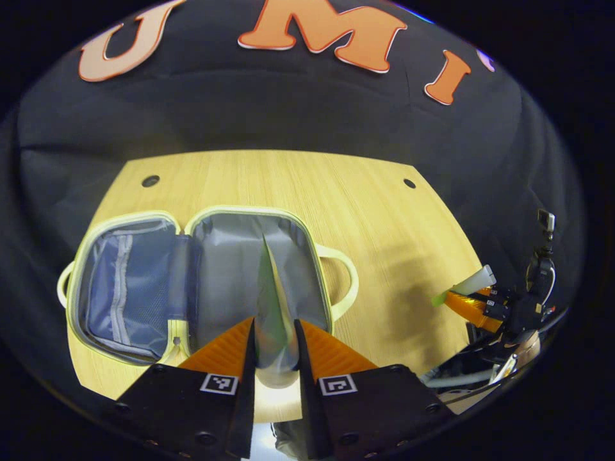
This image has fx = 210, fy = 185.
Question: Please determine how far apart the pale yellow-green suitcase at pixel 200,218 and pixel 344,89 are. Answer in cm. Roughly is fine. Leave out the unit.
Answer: 52

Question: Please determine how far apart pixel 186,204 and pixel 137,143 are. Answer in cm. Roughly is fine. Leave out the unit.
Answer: 31

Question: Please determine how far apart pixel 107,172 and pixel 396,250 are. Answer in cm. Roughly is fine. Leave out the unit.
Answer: 96

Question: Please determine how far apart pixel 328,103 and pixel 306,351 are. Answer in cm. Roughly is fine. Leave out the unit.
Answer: 61

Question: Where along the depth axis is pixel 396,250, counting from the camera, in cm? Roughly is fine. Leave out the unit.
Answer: 48

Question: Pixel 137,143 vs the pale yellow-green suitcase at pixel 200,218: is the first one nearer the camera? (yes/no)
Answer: no

